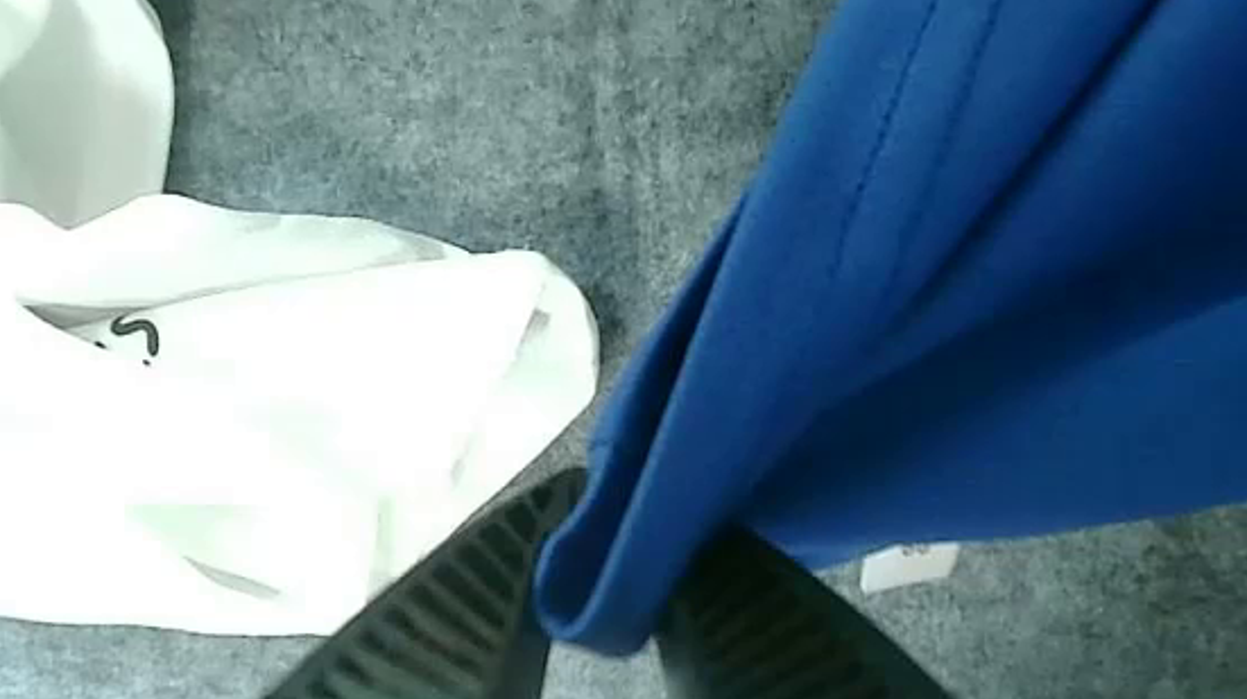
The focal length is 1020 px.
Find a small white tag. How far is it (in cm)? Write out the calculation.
Position in the image: (886, 573)
Opposite edges: (863, 573), (956, 555)
Span in the image = √((956 - 863)² + (573 - 555)²) = 95 px
Actual span ≈ 1.9 cm
Depth = focal length · actual span / span in the image = 1020 · 1.9 / 95 = 20.4 cm
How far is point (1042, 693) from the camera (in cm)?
21.5
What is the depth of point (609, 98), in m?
0.199
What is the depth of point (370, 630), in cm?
10.0
